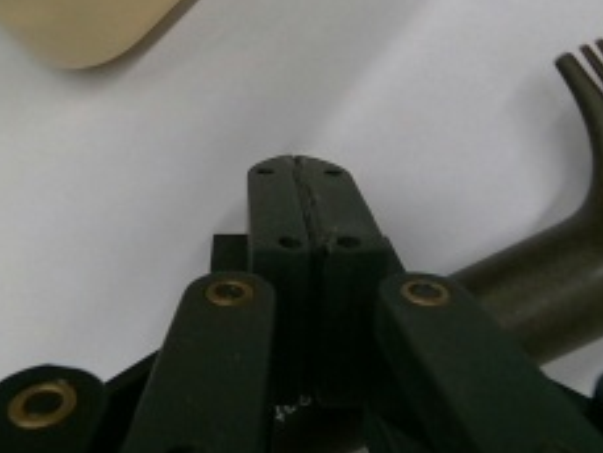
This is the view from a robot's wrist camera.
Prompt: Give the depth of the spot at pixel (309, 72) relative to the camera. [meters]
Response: The spot at pixel (309, 72) sits about 0.126 m away.

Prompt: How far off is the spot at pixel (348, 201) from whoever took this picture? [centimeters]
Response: 9.2 cm.

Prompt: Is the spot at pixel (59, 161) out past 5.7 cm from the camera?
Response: Yep.

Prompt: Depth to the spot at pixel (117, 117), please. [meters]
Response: Approximately 0.132 m.

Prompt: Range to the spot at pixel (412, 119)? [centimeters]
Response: Approximately 11.8 cm.

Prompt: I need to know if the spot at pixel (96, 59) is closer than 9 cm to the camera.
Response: Nope.

